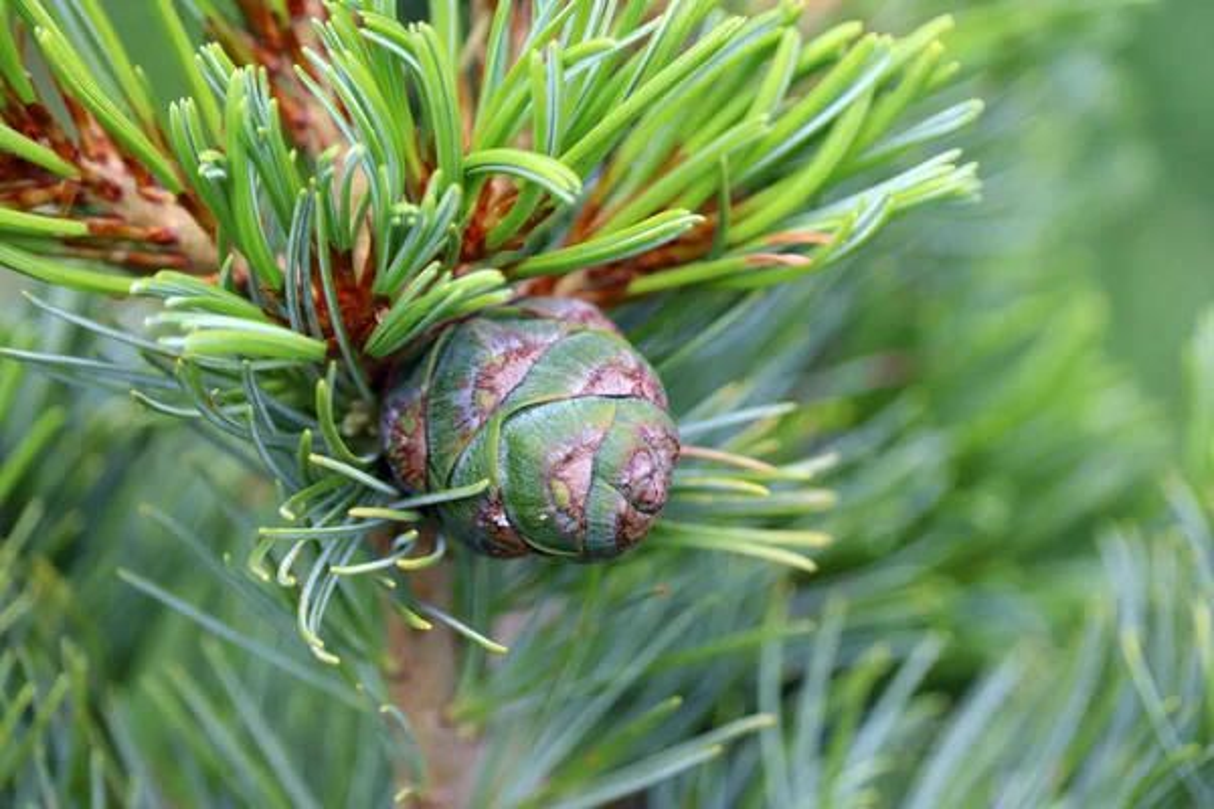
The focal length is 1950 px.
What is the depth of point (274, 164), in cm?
25.6
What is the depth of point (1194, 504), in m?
0.338
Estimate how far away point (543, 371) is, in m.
0.266
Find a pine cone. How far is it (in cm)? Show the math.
Pixel: (535, 431)
Edges: (391, 383), (668, 480)
Size in the image = √((668 - 391)² + (480 - 383)²) = 293 px
True size ≈ 4.0 cm
Distance from the camera = focal length · true size / size in the image = 1950 · 4.0 / 293 = 26.6 cm
